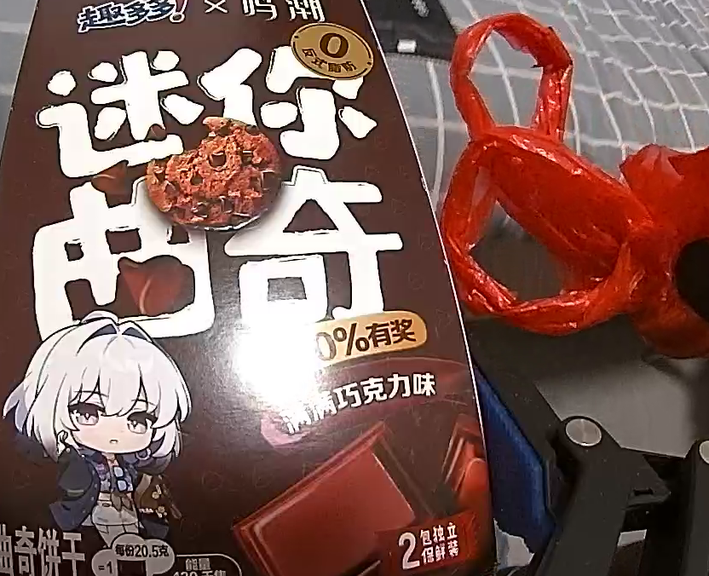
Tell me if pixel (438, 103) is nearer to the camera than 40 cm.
yep
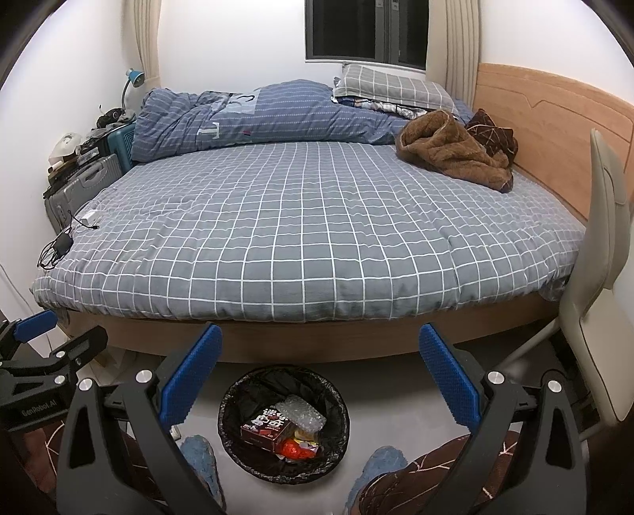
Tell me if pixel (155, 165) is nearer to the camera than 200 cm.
yep
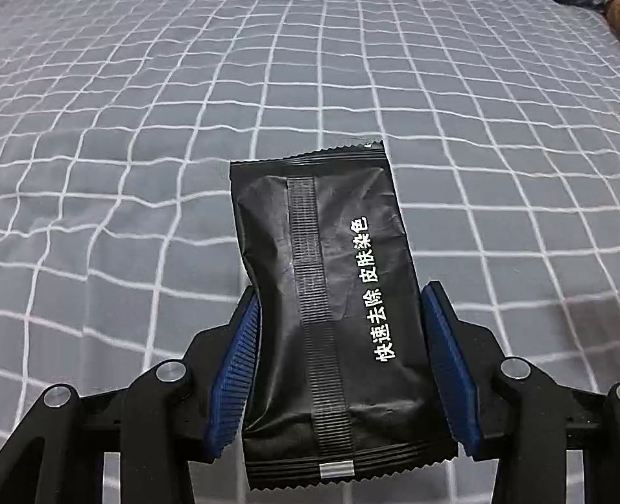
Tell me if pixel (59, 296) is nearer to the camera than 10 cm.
nope
